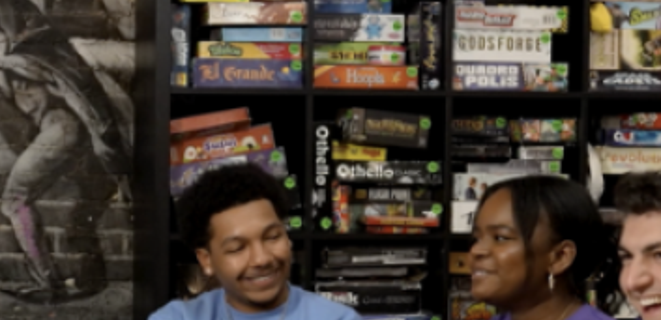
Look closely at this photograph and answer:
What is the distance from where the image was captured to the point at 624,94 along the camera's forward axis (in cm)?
531

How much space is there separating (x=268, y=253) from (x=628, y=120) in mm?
1962

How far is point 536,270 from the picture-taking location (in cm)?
352

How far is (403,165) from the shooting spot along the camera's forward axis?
5192 millimetres

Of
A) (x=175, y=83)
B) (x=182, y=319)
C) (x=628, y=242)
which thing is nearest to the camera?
(x=628, y=242)

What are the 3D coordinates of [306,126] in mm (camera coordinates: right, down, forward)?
(-77, -105, 5130)

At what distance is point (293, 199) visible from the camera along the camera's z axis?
16.9 ft

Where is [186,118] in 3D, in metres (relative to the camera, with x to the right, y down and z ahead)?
(-0.45, -0.13, 5.06)

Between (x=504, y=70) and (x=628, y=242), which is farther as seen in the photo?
(x=504, y=70)

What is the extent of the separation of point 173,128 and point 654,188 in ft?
8.56

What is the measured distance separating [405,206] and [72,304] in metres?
1.14

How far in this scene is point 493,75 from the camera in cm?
525

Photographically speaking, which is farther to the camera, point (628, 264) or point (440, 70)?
point (440, 70)

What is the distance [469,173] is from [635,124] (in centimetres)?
57

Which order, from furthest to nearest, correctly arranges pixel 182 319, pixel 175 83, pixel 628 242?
pixel 175 83 > pixel 182 319 > pixel 628 242

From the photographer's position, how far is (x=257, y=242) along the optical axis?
12.4 feet

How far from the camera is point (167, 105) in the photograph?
5.00 m

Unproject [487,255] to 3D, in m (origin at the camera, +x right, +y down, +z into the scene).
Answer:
(0.34, 0.21, 3.55)

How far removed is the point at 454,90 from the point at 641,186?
2550 millimetres

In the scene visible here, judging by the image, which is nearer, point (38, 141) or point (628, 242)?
point (628, 242)

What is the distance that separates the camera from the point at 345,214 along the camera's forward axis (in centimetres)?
517

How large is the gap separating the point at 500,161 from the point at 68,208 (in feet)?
4.66

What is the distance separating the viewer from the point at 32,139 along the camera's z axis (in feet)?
17.3
